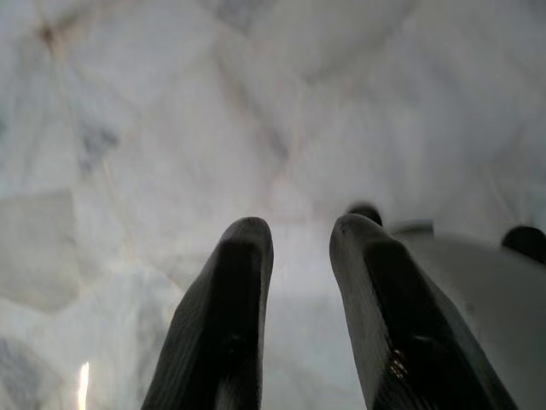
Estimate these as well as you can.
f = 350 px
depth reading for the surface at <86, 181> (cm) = 74.5
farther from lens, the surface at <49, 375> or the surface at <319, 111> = surface at <49, 375>
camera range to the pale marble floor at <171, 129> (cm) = 71.1
